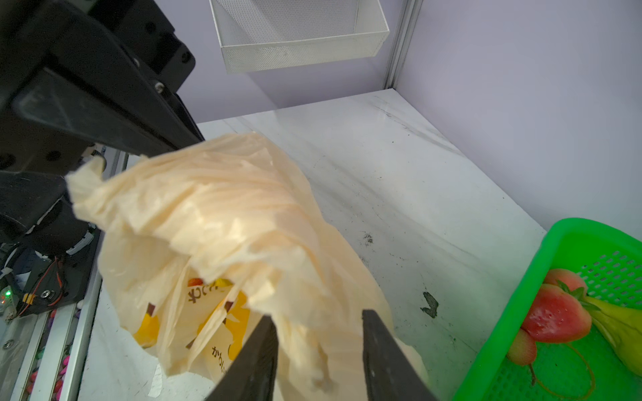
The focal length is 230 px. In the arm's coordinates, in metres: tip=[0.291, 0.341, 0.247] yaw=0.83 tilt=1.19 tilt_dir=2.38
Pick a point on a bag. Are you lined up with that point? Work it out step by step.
Bag: pixel (168, 218)
Spot straight below the gripper: (304, 376)
Offset right in the image ≈ -0.049 m
Offset up in the image ≈ 0.019 m
Image right, in the arm's axes = (cos(yaw), sin(yaw)) = (cos(0.83), sin(0.83)) = (0.675, 0.738)
Image up, in the arm's axes = (-sin(yaw), cos(yaw)) = (-0.738, 0.675)
Move = offset right × image right + offset up × image up = -0.049 × (0.675, 0.738) + 0.019 × (-0.738, 0.675) = (-0.047, -0.023) m
Goal = tip + move = (0.291, 0.341) + (-0.047, -0.023) = (0.244, 0.318) m
Length of the move = √((-0.047)² + (-0.023)²) = 0.052 m
Lined up (within 0.02 m)? 0.052 ≥ 0.02, so no
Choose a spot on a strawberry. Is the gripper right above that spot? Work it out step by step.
Strawberry: pixel (522, 353)
Spot straight below the gripper: (304, 376)
Offset right in the image ≈ 0.249 m
Offset up in the image ≈ 0.015 m
Image right, in the arm's axes = (cos(yaw), sin(yaw)) = (cos(0.83), sin(0.83)) = (0.675, 0.738)
Image up, in the arm's axes = (-sin(yaw), cos(yaw)) = (-0.738, 0.675)
Move = offset right × image right + offset up × image up = 0.249 × (0.675, 0.738) + 0.015 × (-0.738, 0.675) = (0.157, 0.194) m
Goal = tip + move = (0.291, 0.341) + (0.157, 0.194) = (0.448, 0.535) m
Length of the move = √(0.157² + 0.194²) = 0.250 m
Lined up (within 0.02 m)? 0.250 ≥ 0.02, so no
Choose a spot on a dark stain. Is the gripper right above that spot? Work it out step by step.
Dark stain: pixel (431, 311)
Spot straight below the gripper: (304, 376)
Offset right in the image ≈ 0.175 m
Offset up in the image ≈ 0.067 m
Image right, in the arm's axes = (cos(yaw), sin(yaw)) = (cos(0.83), sin(0.83)) = (0.675, 0.738)
Image up, in the arm's axes = (-sin(yaw), cos(yaw)) = (-0.738, 0.675)
Move = offset right × image right + offset up × image up = 0.175 × (0.675, 0.738) + 0.067 × (-0.738, 0.675) = (0.069, 0.174) m
Goal = tip + move = (0.291, 0.341) + (0.069, 0.174) = (0.360, 0.515) m
Length of the move = √(0.069² + 0.174²) = 0.187 m
Lined up (within 0.02 m)? 0.187 ≥ 0.02, so no
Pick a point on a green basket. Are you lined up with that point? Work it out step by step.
Green basket: pixel (585, 247)
Spot straight below the gripper: (304, 376)
Offset right in the image ≈ 0.372 m
Offset up in the image ≈ 0.121 m
Image right, in the arm's axes = (cos(yaw), sin(yaw)) = (cos(0.83), sin(0.83)) = (0.675, 0.738)
Image up, in the arm's axes = (-sin(yaw), cos(yaw)) = (-0.738, 0.675)
Move = offset right × image right + offset up × image up = 0.372 × (0.675, 0.738) + 0.121 × (-0.738, 0.675) = (0.162, 0.356) m
Goal = tip + move = (0.291, 0.341) + (0.162, 0.356) = (0.453, 0.697) m
Length of the move = √(0.162² + 0.356²) = 0.391 m
Lined up (within 0.02 m)? 0.391 ≥ 0.02, so no
